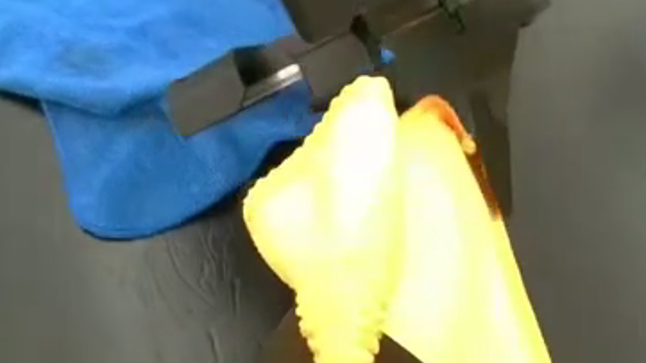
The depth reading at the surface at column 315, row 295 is 0.092 m.
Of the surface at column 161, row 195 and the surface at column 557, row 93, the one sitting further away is the surface at column 557, row 93.
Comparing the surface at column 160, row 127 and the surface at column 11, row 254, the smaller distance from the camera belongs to the surface at column 11, row 254.
